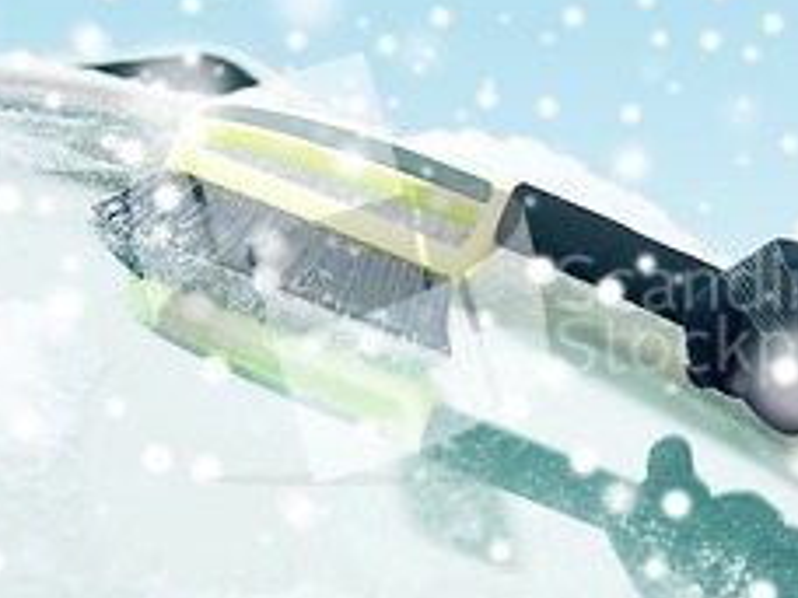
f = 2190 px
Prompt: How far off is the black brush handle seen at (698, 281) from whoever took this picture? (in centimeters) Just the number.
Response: 92.6

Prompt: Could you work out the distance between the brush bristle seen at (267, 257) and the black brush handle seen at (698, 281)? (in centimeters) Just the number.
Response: 21.7

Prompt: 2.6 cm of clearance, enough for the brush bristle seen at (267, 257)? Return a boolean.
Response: false

